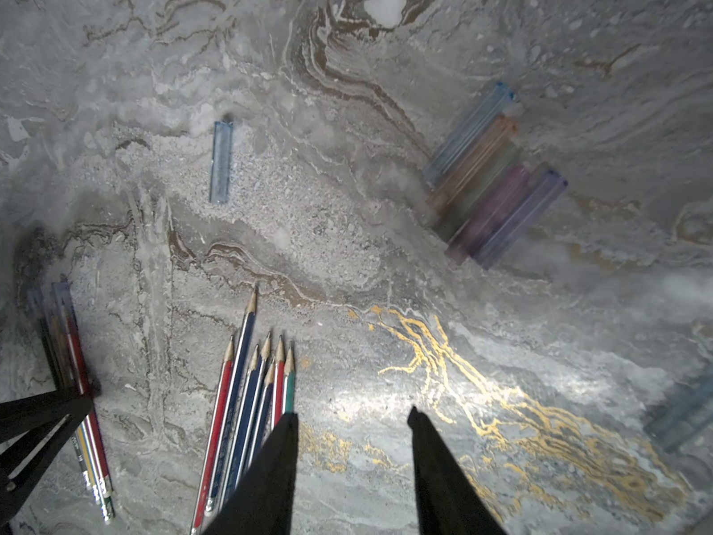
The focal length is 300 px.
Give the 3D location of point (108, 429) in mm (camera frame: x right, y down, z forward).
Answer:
(-231, 140, 283)

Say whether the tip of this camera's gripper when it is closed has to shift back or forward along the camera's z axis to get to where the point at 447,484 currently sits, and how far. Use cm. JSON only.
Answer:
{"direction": "back", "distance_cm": 3.1}

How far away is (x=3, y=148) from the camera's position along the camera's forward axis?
29.1 cm

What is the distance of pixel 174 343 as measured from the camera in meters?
0.233

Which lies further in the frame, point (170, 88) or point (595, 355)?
point (170, 88)

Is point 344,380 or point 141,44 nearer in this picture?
point 344,380

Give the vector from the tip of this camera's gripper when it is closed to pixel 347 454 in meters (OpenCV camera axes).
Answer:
(-0.006, 0.058, 0.091)

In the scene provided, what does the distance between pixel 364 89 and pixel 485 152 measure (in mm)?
68

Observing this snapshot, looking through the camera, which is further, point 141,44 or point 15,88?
point 15,88

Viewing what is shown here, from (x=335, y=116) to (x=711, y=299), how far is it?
17.8 centimetres

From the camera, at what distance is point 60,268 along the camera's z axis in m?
0.280

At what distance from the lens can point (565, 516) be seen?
14.6 cm

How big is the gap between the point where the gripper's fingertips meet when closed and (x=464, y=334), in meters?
0.079

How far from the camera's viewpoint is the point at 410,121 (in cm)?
14.6

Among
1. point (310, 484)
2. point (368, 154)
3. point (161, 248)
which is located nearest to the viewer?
point (368, 154)

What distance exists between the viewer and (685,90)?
0.357 feet

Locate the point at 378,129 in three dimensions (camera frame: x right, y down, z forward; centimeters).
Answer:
(1.1, -6.7, 15.3)

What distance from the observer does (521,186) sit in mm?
133

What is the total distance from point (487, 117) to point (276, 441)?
14.3cm

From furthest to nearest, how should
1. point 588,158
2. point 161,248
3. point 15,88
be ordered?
point 15,88 > point 161,248 > point 588,158

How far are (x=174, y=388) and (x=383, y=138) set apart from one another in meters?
0.236

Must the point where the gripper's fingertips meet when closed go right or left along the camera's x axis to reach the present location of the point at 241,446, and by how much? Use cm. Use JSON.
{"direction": "left", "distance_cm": 8.3}

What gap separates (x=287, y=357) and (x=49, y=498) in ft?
1.312

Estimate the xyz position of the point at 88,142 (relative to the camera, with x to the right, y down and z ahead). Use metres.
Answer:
(-0.217, -0.094, 0.241)

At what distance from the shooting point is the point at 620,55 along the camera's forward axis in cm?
11.4

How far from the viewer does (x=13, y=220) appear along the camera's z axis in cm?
30.2

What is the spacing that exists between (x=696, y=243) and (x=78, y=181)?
1.299ft
